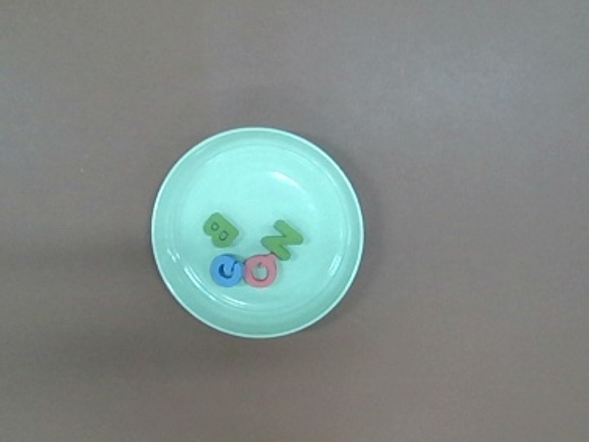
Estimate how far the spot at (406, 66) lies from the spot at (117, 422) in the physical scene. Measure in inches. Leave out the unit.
18
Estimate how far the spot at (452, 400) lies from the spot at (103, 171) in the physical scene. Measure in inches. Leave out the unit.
16
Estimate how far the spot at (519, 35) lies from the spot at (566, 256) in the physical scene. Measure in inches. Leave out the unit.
8
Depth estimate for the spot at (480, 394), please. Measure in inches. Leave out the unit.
23
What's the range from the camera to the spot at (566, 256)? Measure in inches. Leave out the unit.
23
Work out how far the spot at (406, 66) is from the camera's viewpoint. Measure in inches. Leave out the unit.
22
